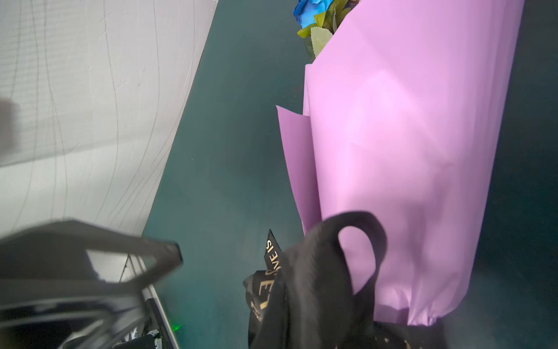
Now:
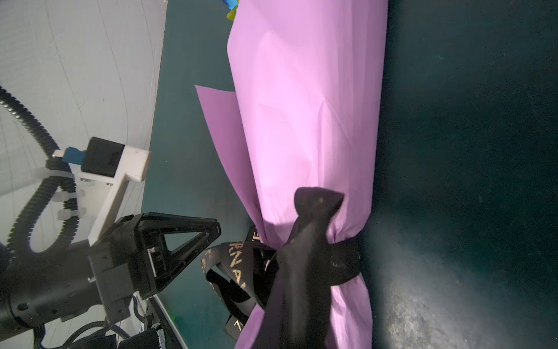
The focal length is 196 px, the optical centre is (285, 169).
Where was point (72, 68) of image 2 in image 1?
[116, 48]
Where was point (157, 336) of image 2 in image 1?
[154, 346]
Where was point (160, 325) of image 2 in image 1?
[159, 333]
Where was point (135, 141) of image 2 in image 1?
[161, 129]
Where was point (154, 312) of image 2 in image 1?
[153, 316]
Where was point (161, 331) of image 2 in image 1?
[159, 341]
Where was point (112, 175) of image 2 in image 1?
moved
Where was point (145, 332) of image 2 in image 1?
[141, 339]
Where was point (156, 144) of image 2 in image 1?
[181, 138]
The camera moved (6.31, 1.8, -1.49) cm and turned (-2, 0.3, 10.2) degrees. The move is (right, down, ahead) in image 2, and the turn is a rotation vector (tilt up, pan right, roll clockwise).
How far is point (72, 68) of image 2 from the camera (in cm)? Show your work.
Match in image 1: (116, 48)
Lens distortion: small, but non-square pixels can throw off triangulation
Estimated depth ≈ 46.2 cm
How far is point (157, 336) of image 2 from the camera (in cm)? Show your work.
Match in image 1: (154, 346)
Lens distortion: small, but non-square pixels can throw off triangulation
Estimated depth ≈ 34.9 cm
